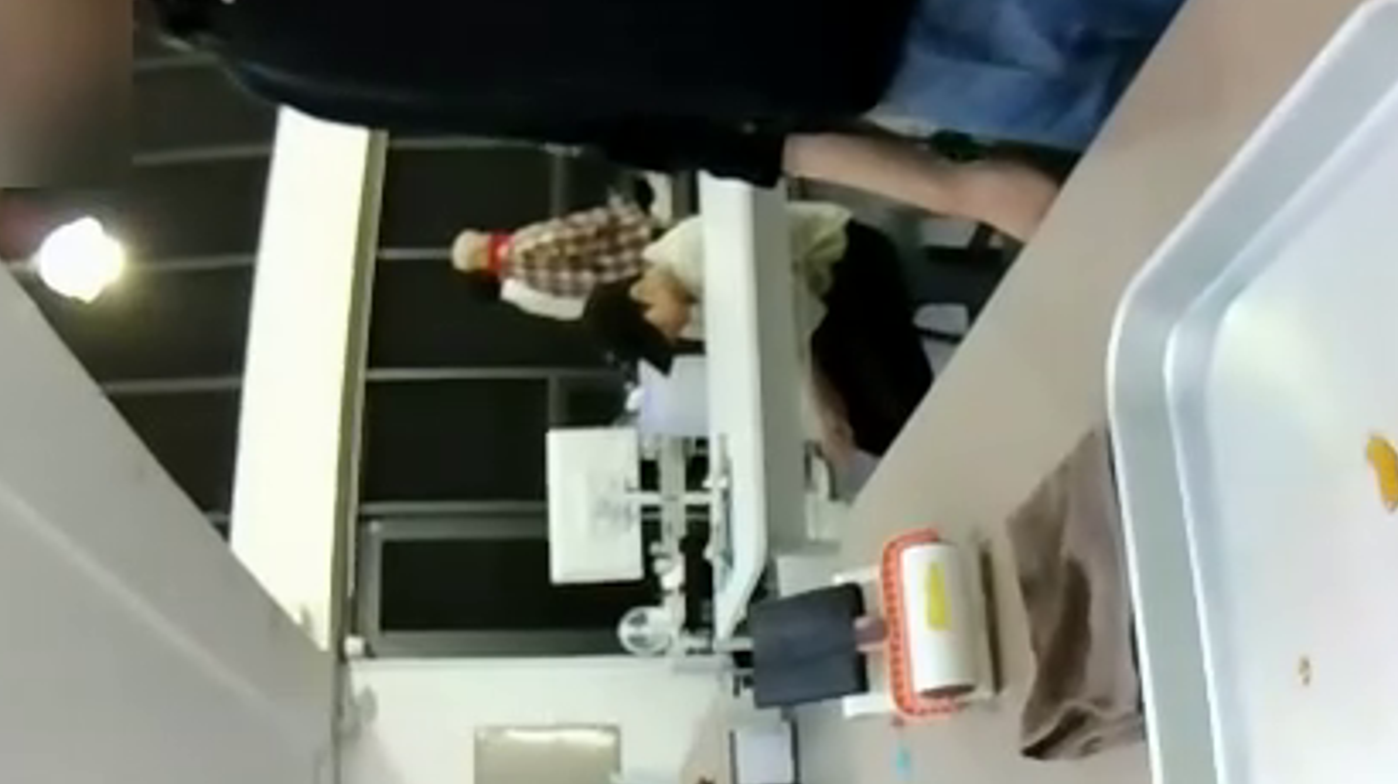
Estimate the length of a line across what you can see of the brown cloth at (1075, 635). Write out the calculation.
Actual size ≈ 17.3 cm
Endpoints: (1064, 456), (1083, 756)
Size in the image = √((1083 - 1064)² + (756 - 456)²) = 301 px
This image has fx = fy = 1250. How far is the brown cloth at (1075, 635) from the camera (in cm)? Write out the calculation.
Distance from the camera = focal length × actual size / size in the image = 1250 × 17.3 / 301 = 71.8 cm
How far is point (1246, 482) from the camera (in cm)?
52.0
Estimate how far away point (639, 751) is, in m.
5.348
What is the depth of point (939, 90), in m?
0.797
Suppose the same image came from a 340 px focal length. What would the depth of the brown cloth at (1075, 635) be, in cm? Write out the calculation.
Distance from the camera = focal length × actual size / size in the image = 340 × 17.3 / 301 = 19.5 cm
